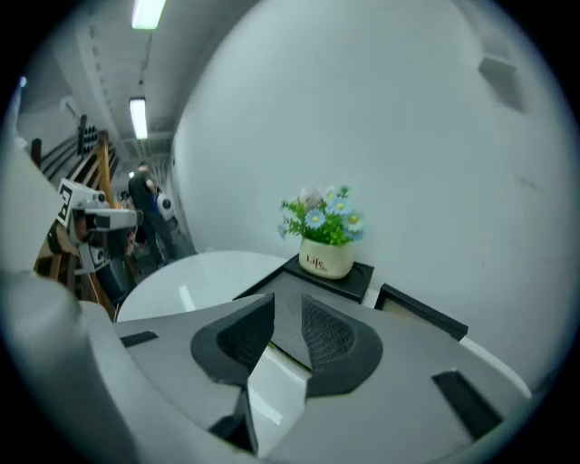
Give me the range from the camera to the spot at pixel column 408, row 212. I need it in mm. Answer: 240 millimeters
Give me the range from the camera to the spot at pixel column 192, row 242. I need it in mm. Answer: 2159 millimeters
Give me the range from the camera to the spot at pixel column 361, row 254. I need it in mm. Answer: 339 millimeters
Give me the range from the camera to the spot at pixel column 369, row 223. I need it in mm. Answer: 305 millimeters
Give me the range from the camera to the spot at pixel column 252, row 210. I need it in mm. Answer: 623 millimeters
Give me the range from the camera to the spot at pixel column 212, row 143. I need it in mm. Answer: 736 millimeters
